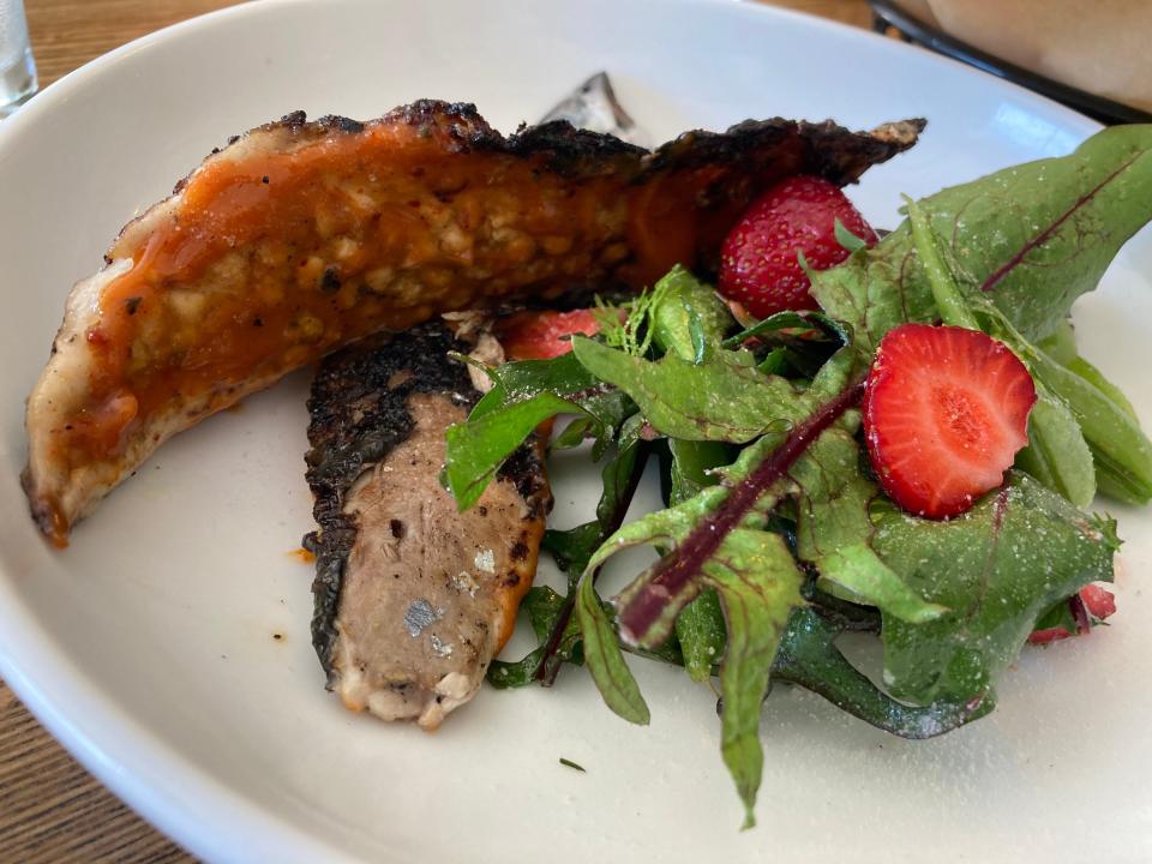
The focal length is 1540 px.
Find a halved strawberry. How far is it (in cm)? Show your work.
Location: (943, 415)
Edge pixels: (929, 516), (958, 329)
Apparent size = sqrt((958 - 929)^2 + (516 - 329)^2) = 189 px
Physical size ≈ 2.9 cm
Distance from the camera = focal length * physical size / apparent size = 1540 * 2.9 / 189 = 23.6 cm
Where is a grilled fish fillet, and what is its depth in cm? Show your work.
Location: (372, 257)
Edge pixels: (48, 365), (918, 125)
Apparent size = sqrt((918 - 48)^2 + (365 - 125)^2) = 902 px
Physical size ≈ 15.0 cm
Distance from the camera = focal length * physical size / apparent size = 1540 * 15.0 / 902 = 25.6 cm
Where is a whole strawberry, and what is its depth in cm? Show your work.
Location: (781, 241)
Edge pixels: (730, 299), (840, 191)
Apparent size = sqrt((840 - 730)^2 + (299 - 191)^2) = 154 px
Physical size ≈ 2.8 cm
Distance from the camera = focal length * physical size / apparent size = 1540 * 2.8 / 154 = 28.0 cm
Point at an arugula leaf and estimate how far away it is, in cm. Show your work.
Location: (751, 643)
Edge pixels: (744, 826), (756, 531)
Apparent size = sqrt((756 - 744)^2 + (826 - 531)^2) = 295 px
Physical size ≈ 4.0 cm
Distance from the camera = focal length * physical size / apparent size = 1540 * 4.0 / 295 = 20.9 cm
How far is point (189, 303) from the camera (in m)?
0.244
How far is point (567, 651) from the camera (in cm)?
23.5
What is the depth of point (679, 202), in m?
0.283
